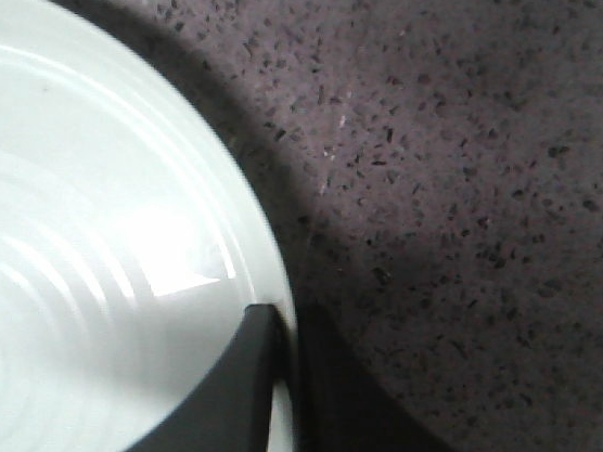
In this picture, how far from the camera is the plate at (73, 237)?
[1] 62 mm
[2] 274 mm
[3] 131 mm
3
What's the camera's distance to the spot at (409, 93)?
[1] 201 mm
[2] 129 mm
2
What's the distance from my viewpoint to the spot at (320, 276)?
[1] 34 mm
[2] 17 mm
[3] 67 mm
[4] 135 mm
4
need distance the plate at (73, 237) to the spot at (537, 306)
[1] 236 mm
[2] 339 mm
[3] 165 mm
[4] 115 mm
4
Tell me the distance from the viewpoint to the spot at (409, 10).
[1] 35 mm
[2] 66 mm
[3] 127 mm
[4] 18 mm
3
